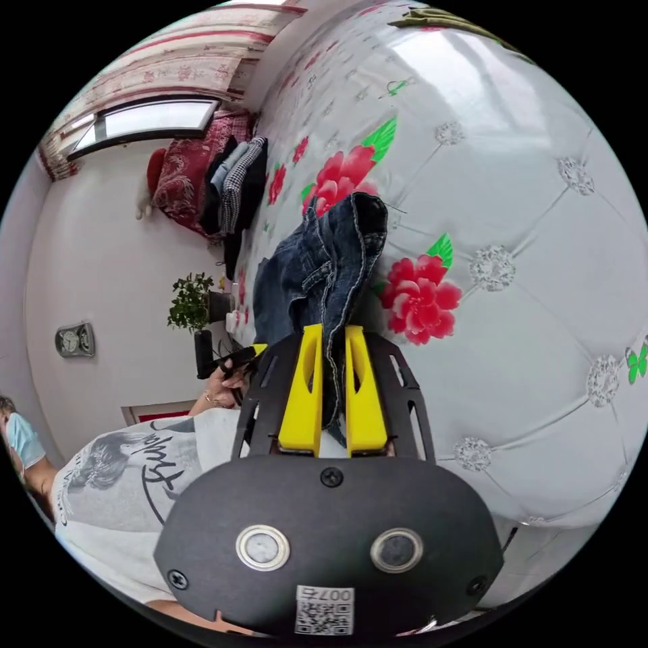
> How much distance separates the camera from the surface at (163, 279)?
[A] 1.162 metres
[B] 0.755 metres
A
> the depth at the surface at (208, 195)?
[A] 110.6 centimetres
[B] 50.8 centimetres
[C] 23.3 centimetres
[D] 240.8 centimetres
B
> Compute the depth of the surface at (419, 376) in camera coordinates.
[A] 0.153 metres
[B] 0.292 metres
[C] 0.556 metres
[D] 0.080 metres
A
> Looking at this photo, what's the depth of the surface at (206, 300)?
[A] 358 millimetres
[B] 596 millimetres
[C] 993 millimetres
C
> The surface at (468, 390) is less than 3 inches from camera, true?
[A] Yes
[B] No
B
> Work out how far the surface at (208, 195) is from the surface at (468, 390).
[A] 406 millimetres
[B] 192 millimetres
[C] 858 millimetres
C
